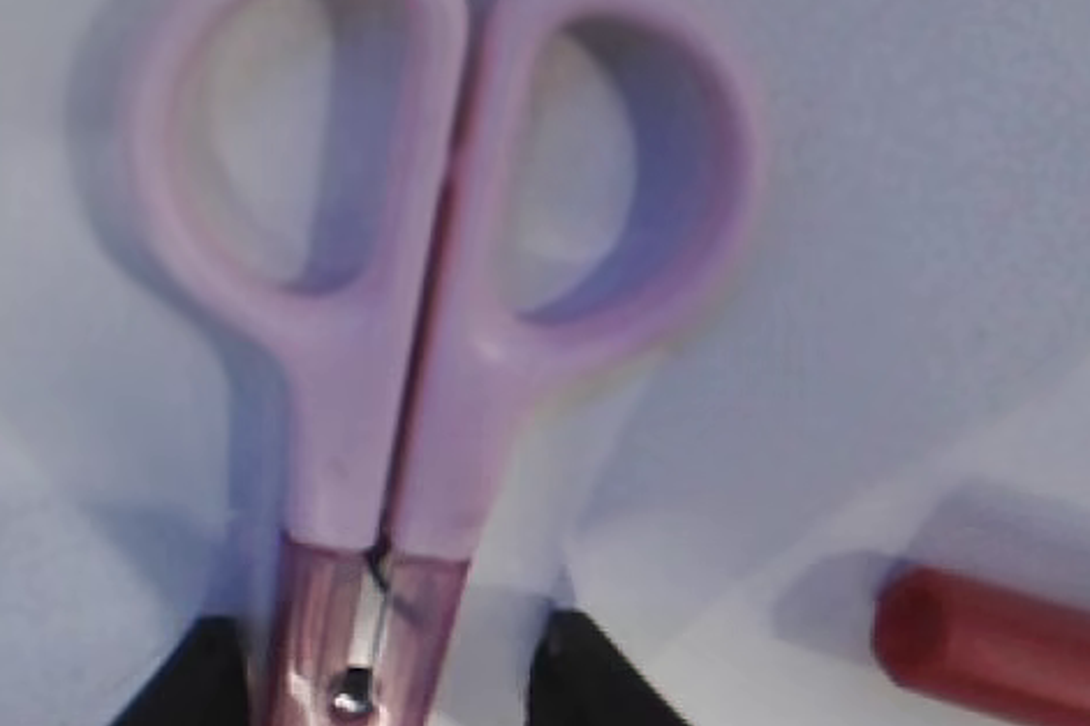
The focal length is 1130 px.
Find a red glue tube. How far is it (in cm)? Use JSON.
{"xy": [959, 639], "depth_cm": 11.3}
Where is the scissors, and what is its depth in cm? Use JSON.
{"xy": [415, 373], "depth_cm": 10.2}
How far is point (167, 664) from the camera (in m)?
0.10
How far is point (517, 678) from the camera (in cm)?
12.4
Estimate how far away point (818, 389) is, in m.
0.11
